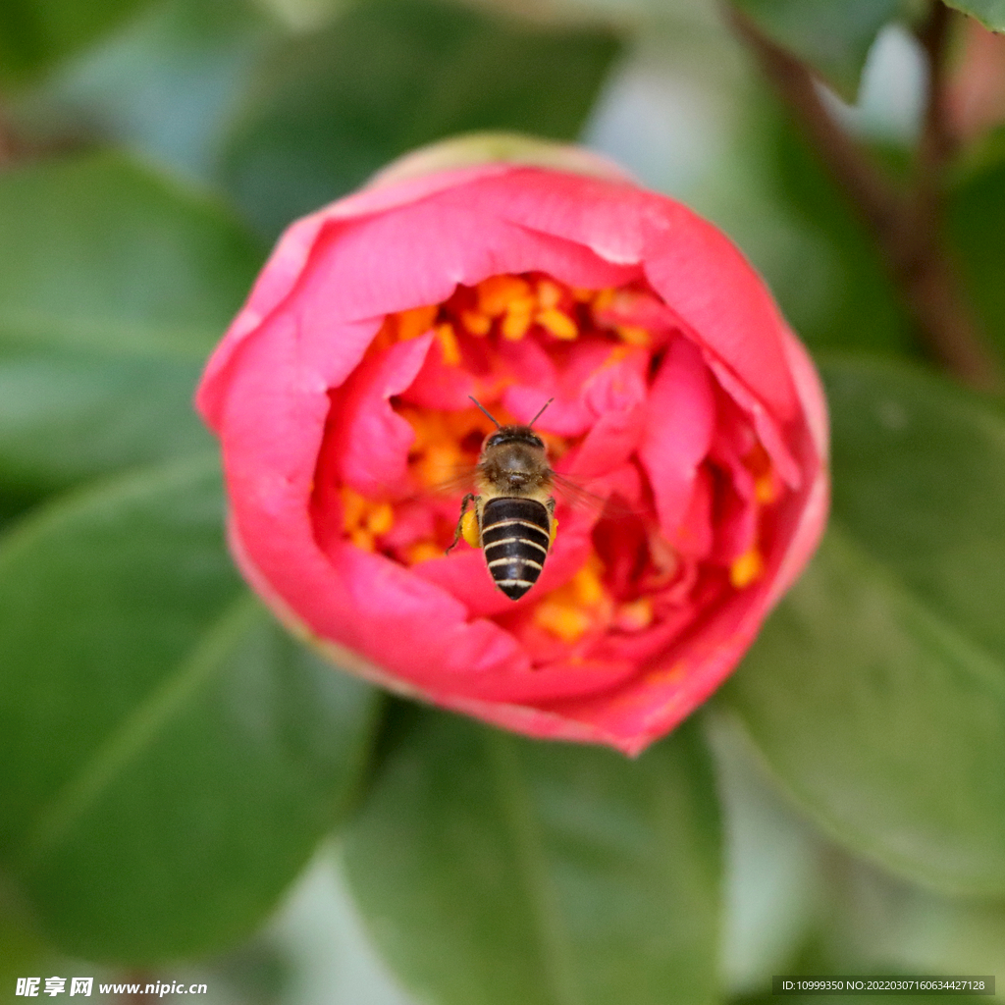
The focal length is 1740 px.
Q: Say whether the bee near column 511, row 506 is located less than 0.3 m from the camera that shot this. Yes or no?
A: yes
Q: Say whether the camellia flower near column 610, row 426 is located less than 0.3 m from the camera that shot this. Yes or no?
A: yes
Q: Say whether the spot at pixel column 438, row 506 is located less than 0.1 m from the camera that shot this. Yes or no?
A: no
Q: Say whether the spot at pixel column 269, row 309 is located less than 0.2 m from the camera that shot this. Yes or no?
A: yes
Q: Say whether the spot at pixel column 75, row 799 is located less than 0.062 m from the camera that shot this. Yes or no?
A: no
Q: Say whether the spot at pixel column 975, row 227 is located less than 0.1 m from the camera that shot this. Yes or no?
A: no
